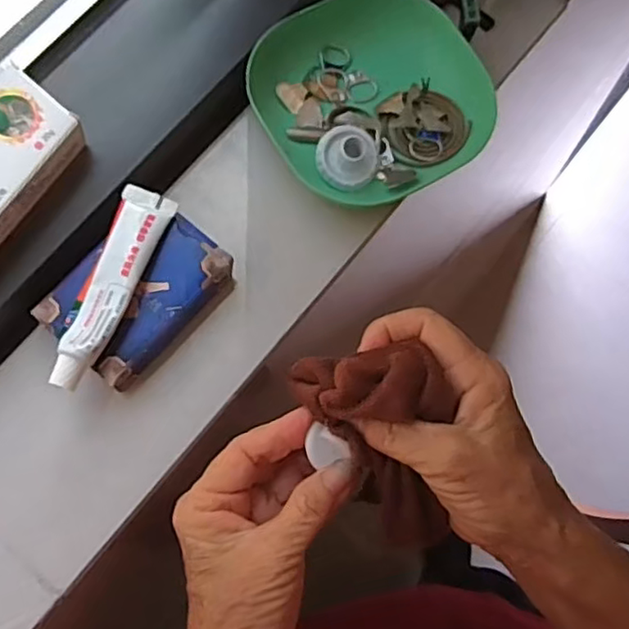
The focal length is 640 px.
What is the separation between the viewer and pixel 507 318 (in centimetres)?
138.3

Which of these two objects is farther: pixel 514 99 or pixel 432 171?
pixel 514 99

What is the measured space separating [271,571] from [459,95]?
0.285m

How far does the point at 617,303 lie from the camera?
4.266ft

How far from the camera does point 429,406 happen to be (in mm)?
280

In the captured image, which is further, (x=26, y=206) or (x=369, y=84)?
(x=369, y=84)

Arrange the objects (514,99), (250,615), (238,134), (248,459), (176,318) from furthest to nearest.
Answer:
(514,99) → (238,134) → (176,318) → (248,459) → (250,615)

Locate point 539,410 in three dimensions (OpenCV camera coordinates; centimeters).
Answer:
(47.1, 20.4, 134.5)

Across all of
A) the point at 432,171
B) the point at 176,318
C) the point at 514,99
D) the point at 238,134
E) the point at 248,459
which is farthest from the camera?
the point at 514,99

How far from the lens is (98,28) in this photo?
1.210 feet

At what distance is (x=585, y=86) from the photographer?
1.811 metres

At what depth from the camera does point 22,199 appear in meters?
0.322

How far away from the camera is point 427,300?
1482 mm

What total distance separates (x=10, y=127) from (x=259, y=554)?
238mm

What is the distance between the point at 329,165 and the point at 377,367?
145mm

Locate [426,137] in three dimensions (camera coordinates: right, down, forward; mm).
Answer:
(65, -103, 386)

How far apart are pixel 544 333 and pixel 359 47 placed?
3.474 feet

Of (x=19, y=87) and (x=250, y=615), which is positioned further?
(x=19, y=87)

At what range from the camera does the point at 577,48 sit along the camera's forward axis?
1.811 m

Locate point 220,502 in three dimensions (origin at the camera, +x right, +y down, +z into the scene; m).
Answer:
(-0.044, 0.089, 0.295)

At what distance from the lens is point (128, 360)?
32.3cm

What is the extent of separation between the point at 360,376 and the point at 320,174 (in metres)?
0.146

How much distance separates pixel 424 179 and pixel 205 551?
235 millimetres
